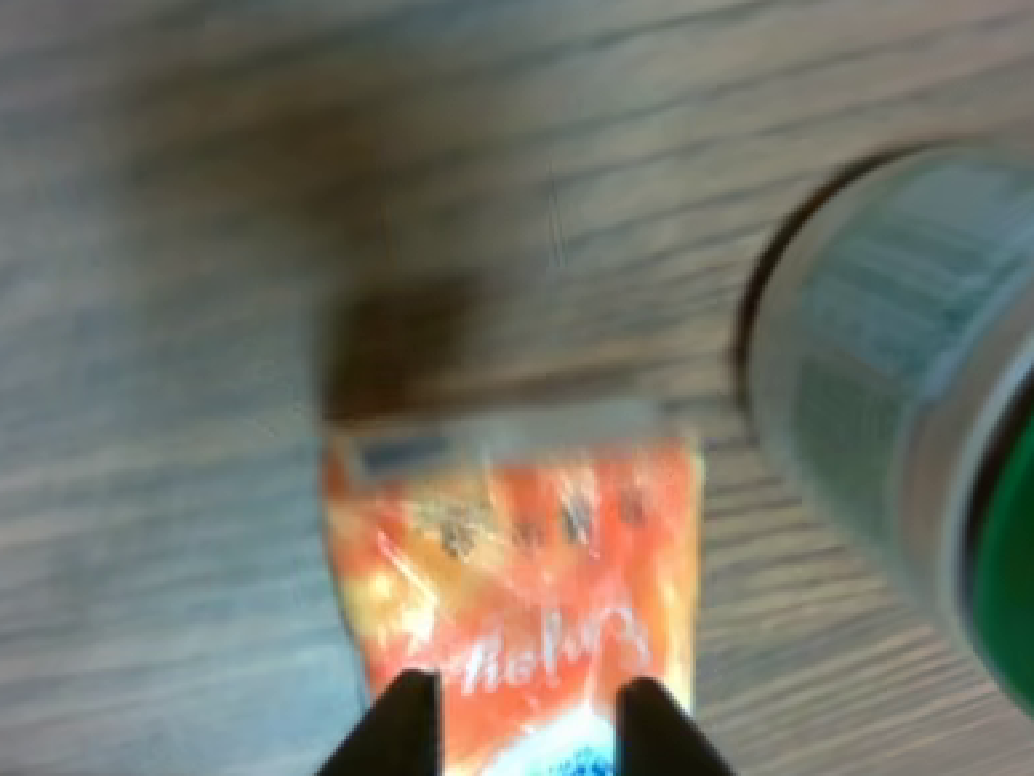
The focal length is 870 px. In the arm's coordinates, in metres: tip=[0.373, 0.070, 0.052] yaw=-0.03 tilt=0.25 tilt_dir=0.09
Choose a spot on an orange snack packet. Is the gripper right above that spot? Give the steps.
Orange snack packet: pixel (513, 516)
Going straight down, the gripper lands at: (498, 606)
Gap right in the picture ~ 0.003 m
Gap up in the picture ~ 0.013 m
Picture right, in the arm's axes = (cos(yaw), sin(yaw)) = (cos(-0.03), sin(-0.03)) = (1.000, -0.030)
Picture up, in the arm's axes = (-sin(yaw), cos(yaw)) = (0.030, 1.000)
Move = gap right * picture right + gap up * picture up = 0.003 * (1.000, -0.030) + 0.013 * (0.030, 1.000) = (0.003, 0.013) m
Target = tip + move = (0.373, 0.070) + (0.003, 0.013) = (0.376, 0.083) m
Distance to move = sqrt(0.003**2 + 0.013**2) = 0.013 m
Lined up (within 0.02 m)? 0.013 < 0.02, so yes
